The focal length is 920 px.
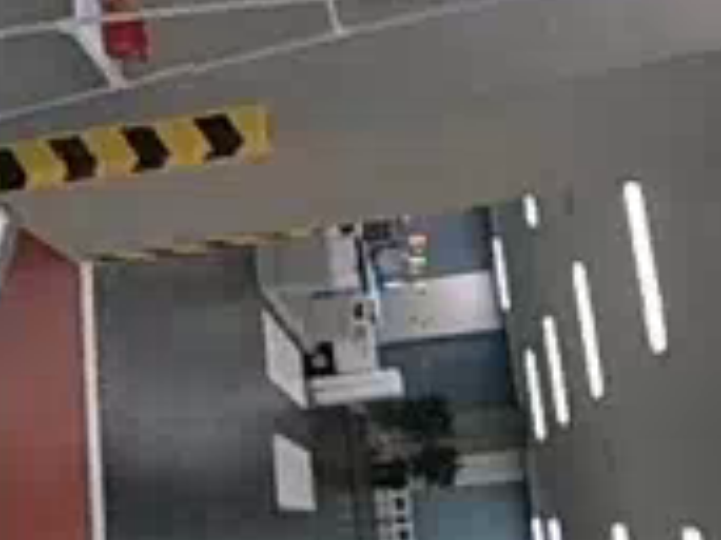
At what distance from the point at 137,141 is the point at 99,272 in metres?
1.281

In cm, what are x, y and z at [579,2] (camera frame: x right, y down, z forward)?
(48.5, -60.6, 223.0)

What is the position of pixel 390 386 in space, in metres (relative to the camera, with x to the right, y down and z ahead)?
(0.265, 1.190, 9.421)

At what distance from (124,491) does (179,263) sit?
1602 millimetres

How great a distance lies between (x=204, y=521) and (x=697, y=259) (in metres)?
3.133

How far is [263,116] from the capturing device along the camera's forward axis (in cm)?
224.3

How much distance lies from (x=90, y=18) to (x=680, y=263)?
4692 mm

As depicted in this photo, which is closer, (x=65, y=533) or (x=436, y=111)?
(x=436, y=111)

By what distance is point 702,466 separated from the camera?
5.841 metres

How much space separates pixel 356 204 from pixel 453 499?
10.534 meters

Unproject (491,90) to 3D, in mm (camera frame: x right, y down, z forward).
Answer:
(286, -406, 2199)

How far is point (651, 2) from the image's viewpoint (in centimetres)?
221.0

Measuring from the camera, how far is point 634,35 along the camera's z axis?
2195 millimetres

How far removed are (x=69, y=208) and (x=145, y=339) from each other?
1.444m

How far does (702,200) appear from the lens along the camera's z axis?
5328 millimetres

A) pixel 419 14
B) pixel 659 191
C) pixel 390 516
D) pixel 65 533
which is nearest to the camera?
pixel 419 14

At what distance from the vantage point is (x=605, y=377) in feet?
27.115

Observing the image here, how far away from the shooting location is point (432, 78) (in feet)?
7.282

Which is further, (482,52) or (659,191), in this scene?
(659,191)

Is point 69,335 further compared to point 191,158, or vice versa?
point 69,335

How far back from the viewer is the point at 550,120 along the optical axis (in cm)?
237.8

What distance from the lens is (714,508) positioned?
566.6 centimetres

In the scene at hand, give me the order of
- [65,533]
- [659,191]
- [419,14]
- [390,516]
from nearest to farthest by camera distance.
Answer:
[419,14], [65,533], [659,191], [390,516]
